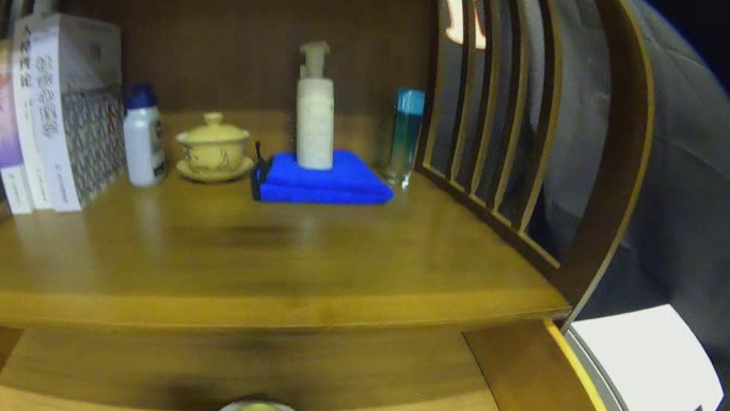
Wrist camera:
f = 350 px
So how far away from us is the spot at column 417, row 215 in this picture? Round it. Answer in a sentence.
The range from the camera to the spot at column 417, row 215 is 36 cm.
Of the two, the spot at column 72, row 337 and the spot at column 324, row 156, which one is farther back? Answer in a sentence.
From the camera's viewpoint, the farther of the spot at column 72, row 337 and the spot at column 324, row 156 is the spot at column 324, row 156.
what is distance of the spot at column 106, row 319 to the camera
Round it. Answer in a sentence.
Looking through the camera, the spot at column 106, row 319 is about 14 cm away.
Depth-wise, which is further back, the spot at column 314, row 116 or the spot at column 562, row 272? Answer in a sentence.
Comparing how far the spot at column 314, row 116 and the spot at column 562, row 272 are from the camera, the farther is the spot at column 314, row 116.
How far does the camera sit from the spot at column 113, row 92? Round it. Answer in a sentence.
The camera sees the spot at column 113, row 92 at a depth of 34 cm.
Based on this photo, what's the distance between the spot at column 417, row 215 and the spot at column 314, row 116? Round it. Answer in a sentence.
In the real scene, the spot at column 417, row 215 and the spot at column 314, row 116 are separated by 17 cm, point to point.
